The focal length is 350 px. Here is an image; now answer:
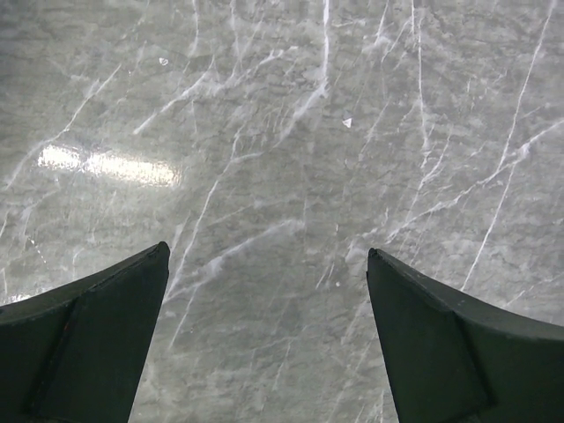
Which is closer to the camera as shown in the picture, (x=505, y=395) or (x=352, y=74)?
(x=505, y=395)

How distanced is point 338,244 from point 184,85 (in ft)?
0.664

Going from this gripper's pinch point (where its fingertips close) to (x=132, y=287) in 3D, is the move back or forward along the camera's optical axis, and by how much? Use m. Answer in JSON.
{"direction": "back", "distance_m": 0.036}

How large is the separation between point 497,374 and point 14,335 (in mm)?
89

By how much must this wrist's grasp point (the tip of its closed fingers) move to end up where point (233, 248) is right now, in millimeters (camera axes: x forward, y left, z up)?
(160, 36, -14)

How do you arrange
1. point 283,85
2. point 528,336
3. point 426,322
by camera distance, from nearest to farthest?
point 528,336 → point 426,322 → point 283,85

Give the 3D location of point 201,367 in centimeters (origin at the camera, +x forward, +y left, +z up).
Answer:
(30.3, 7.0, -13.5)

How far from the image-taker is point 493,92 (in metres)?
0.391

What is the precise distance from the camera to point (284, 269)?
32.3 cm

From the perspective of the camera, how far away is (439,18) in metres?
0.368

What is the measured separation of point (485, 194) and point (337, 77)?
216 mm

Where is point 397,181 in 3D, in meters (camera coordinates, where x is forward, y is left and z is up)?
(0.356, -0.121, 0.034)

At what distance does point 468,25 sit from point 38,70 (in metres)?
0.425

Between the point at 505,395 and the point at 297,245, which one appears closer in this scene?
the point at 505,395

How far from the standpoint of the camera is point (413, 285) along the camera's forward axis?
0.100 meters

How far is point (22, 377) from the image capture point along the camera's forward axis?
0.218ft

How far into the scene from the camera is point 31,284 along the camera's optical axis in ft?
0.871

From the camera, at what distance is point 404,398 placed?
0.344ft

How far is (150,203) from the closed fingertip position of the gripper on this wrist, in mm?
176

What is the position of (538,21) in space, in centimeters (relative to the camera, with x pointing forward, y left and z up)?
(40.8, -30.7, 22.9)

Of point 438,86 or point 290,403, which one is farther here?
point 438,86

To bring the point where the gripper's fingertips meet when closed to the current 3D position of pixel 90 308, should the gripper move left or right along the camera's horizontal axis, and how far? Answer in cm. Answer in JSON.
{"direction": "left", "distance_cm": 4.4}

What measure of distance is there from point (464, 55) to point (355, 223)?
0.230 m

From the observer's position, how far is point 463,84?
0.379 meters

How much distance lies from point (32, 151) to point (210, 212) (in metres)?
0.145

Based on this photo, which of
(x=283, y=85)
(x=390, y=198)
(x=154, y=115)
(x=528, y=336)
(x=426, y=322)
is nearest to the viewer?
(x=528, y=336)

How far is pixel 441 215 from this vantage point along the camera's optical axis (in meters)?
0.372
